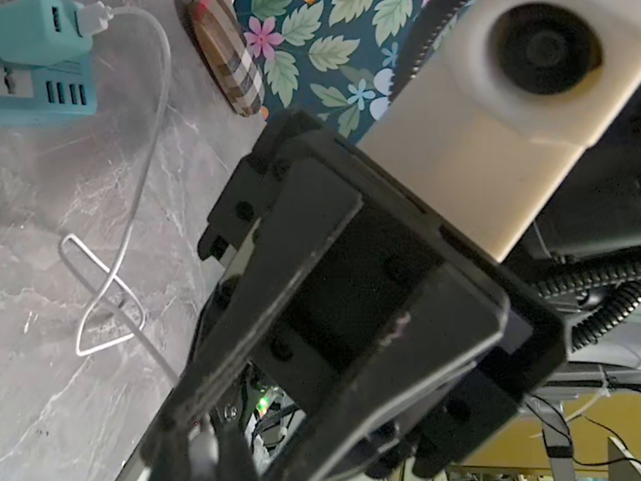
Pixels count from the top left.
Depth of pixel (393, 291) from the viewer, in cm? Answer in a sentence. Relative to the camera, pixel (393, 291) sits at a depth of 14.6 centimeters.
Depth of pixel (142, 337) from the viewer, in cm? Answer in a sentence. Relative to the camera, pixel (142, 337) sits at a depth of 42.4 centimeters.
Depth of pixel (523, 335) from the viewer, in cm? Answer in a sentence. Relative to the camera, pixel (523, 335) sits at a depth of 16.5 centimeters.
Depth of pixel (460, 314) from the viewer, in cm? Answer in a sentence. Relative to the camera, pixel (460, 314) sits at a depth of 13.6 centimeters.
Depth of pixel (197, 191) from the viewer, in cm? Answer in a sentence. Relative to the camera, pixel (197, 191) sits at a depth of 54.0 centimeters.
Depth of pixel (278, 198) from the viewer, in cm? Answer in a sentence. Relative to the camera, pixel (278, 198) sits at a depth of 14.6 centimeters.
